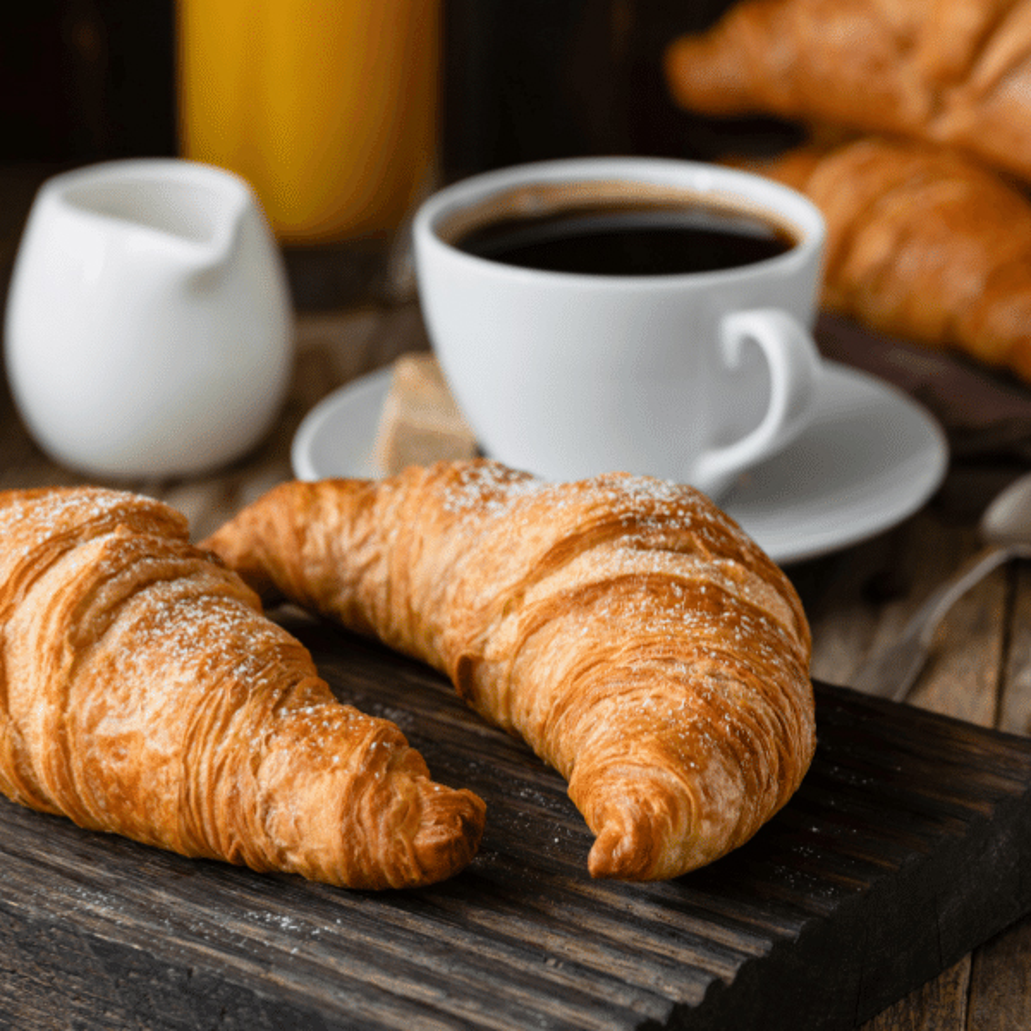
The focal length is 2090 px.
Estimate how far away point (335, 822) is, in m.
0.341
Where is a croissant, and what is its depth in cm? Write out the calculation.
Position in the image: (571, 634)
Edge pixels: (282, 485), (808, 758)
Size in pixels = sqrt((808 - 282)**2 + (758 - 485)**2) = 593 px
True size ~ 10.6 cm
Distance from the camera = focal length * true size / size in pixels = 2090 * 10.6 / 593 = 37.4 cm
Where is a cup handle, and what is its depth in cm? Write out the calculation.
Position in the image: (782, 390)
Edge pixels: (719, 492), (789, 315)
Size in pixels = sqrt((789 - 719)**2 + (492 - 315)**2) = 190 px
True size ~ 4.2 cm
Distance from the camera = focal length * true size / size in pixels = 2090 * 4.2 / 190 = 46.2 cm
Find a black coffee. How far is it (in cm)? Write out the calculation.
Position in the image: (628, 239)
Edge pixels: (456, 243), (793, 239)
Size in pixels = sqrt((793 - 456)**2 + (243 - 239)**2) = 337 px
True size ~ 8.1 cm
Distance from the camera = focal length * true size / size in pixels = 2090 * 8.1 / 337 = 50.2 cm
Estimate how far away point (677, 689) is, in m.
0.352
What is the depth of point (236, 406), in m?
0.522
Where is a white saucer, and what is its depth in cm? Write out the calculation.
Position in the image: (772, 497)
Edge pixels: (298, 435), (942, 476)
Size in pixels = sqrt((942 - 298)**2 + (476 - 435)**2) = 645 px
True size ~ 15.3 cm
Distance from the camera = focal length * true size / size in pixels = 2090 * 15.3 / 645 = 49.6 cm
